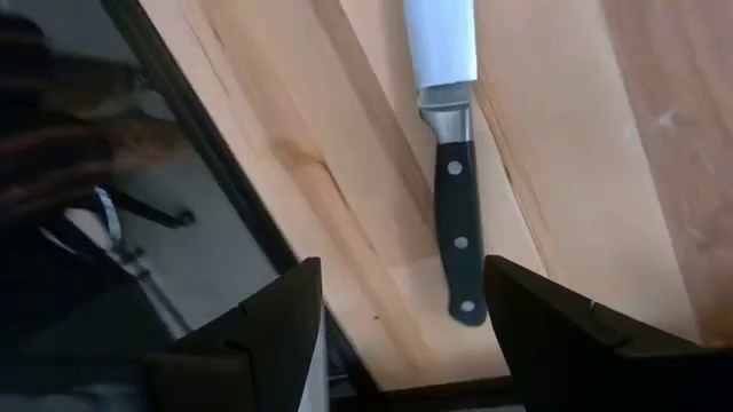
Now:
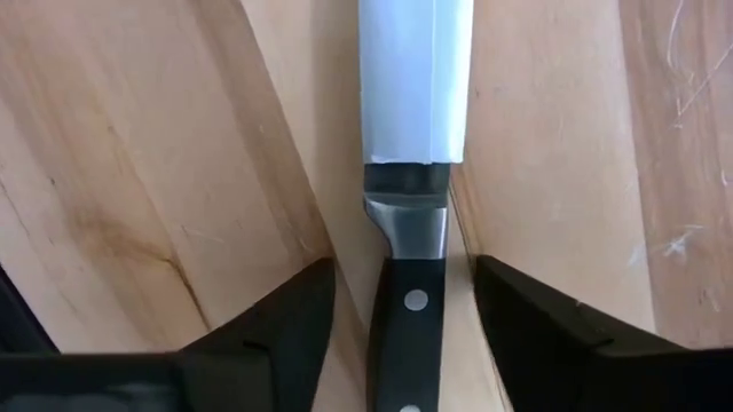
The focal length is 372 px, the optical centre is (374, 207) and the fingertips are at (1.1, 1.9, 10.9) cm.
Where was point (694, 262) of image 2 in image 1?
[682, 131]
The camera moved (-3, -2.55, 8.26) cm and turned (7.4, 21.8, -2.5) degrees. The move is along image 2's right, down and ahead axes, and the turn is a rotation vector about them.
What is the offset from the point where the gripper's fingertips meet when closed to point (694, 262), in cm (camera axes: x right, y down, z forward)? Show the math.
Same point in image 1: (682, 131)
Lens distortion: small
Without the rotation = (682, 131) rotated by (-7.4, -21.8, 2.5) degrees = (492, 198)
Shift in x = 492 - 694 = -202 px
Pixels from centre = 492 - 374 = 118 px
Depth = (focal length · move right - pixels from centre · move ahead) / shift = (372 · (-3) - 118 · 8.26) / (-202) = (-1116 - 974.68) / (-202) = -2090.68 / (-202) = 10.3 cm
Right of the camera ≈ 9.0 cm
Down from the camera ≈ 1.6 cm
From the fingertips = (right, down, depth) - fingertips = (9.0, 1.6, 10.3) - (1.1, 1.9, 10.9) = (7.9, -0.3, -0.6) cm
Between the fingers? no
